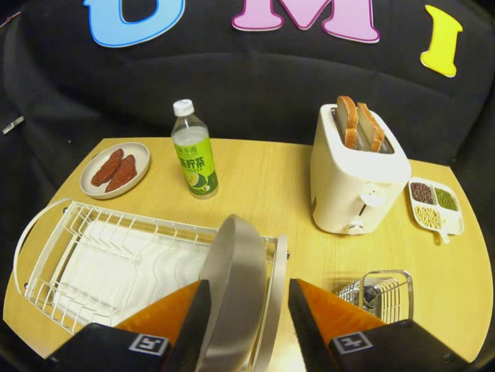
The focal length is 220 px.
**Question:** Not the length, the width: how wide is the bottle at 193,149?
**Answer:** 5.5 cm.

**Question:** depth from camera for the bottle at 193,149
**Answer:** 32.4 cm.

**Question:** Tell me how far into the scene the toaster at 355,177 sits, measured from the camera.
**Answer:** 25.3 cm.

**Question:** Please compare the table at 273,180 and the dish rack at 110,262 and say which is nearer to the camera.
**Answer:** The dish rack.

